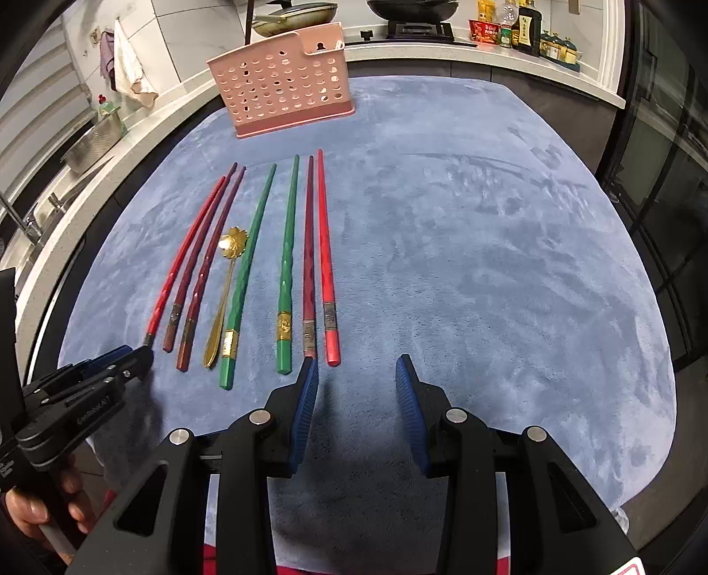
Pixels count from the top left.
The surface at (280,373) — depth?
155 mm

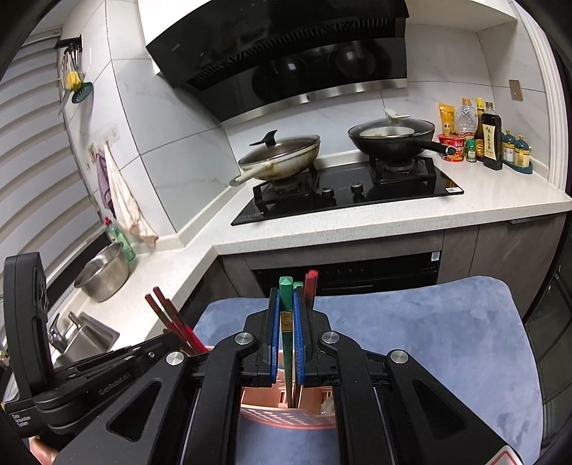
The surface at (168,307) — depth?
215 mm

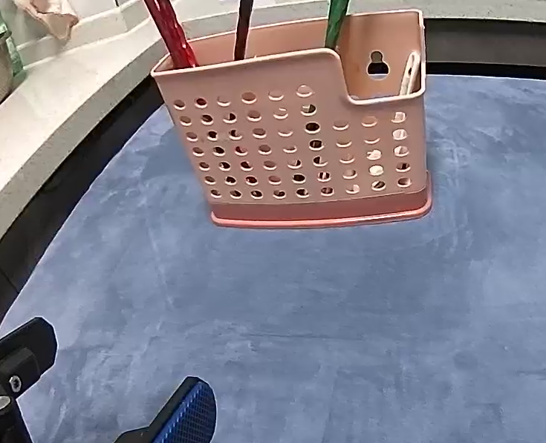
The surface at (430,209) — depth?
340 mm

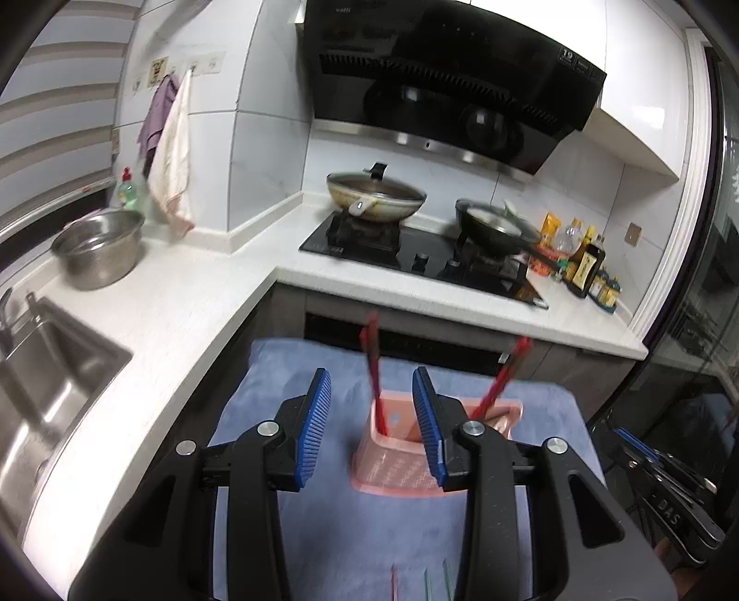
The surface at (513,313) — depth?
680 mm

